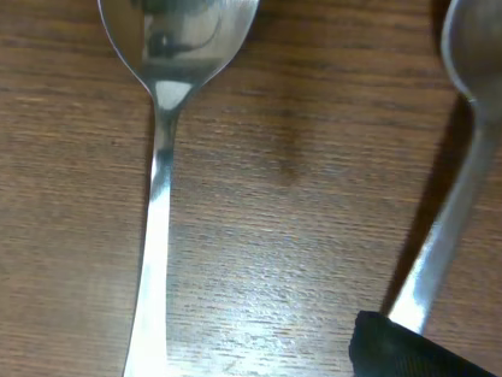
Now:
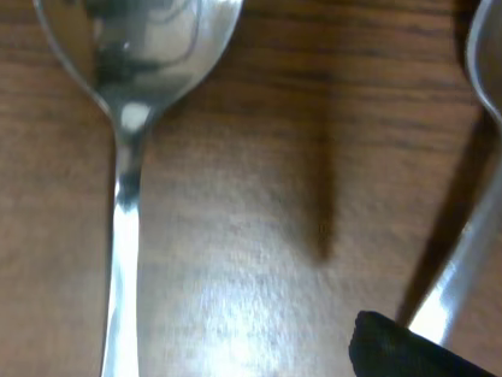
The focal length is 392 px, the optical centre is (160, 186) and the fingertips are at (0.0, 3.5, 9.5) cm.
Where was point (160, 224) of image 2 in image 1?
[188, 187]
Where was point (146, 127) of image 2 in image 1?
[180, 104]
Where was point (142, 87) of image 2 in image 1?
[179, 70]
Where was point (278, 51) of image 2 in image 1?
[287, 45]
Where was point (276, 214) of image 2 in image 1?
[285, 183]
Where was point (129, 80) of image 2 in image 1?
[168, 63]
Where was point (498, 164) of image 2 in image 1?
[473, 139]
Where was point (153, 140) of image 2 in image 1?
[184, 117]
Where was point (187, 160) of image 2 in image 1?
[211, 135]
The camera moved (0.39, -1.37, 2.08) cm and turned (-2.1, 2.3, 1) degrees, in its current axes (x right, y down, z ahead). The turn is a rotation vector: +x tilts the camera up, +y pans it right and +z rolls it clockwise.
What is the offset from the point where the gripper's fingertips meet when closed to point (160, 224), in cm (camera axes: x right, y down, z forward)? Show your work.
Same point in image 1: (188, 187)
Lens distortion: small
Without the rotation = (188, 187) rotated by (2.1, -2.3, -1) degrees = (172, 172)
Shift in y = 172 - 224 = -52 px
Pixels from centre = 172 - 186 = -14 px
Depth = (focal length * move down - pixels from centre * move ahead) / shift = (392 * (-1.37) - (-14) * 2.08) / (-52) = (-537.04 - (-29.12)) / (-52) = -507.92 / (-52) = 9.8 cm
Right of the camera = (x - centre x) * depth / focal length = (160 - 160) * 9.8 / 392 = 0.0 cm
Down from the camera = (y - centre y) * depth / focal length = (224 - 186) * 9.8 / 392 = 1.0 cm
Offset = (right, down, depth) - fingertips = (0.0, 1.0, 9.8) - (0.0, 3.5, 9.5) = (0.0, -2.5, 0.3) cm
Between the fingers? no
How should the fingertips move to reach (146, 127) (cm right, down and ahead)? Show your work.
Same point in image 1: (180, 104)
Lens distortion: small
Without the rotation = (180, 104) rotated by (2.1, -2.3, -1) degrees = (163, 89)
Shift in y = 89 - 127 = -38 px
Pixels from centre = 89 - 186 = -97 px
Depth = (focal length * move down - pixels from centre * move ahead) / shift = (392 * (-1.37) - (-97) * 2.08) / (-38) = (-537.04 - (-201.76)) / (-38) = -335.28 / (-38) = 8.8 cm
Right of the camera = (x - centre x) * depth / focal length = (146 - 160) * 8.8 / 392 = -0.3 cm
Down from the camera = (y - centre y) * depth / focal length = (127 - 186) * 8.8 / 392 = -1.3 cm
Offset = (right, down, depth) - fingertips = (-0.3, -1.3, 8.8) - (0.0, 3.5, 9.5) = (-0.3, -4.8, -0.7) cm
Between the fingers? no
